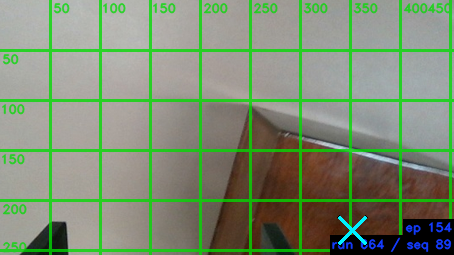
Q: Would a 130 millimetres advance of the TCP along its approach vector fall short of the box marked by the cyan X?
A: Yes
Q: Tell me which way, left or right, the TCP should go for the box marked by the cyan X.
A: Right
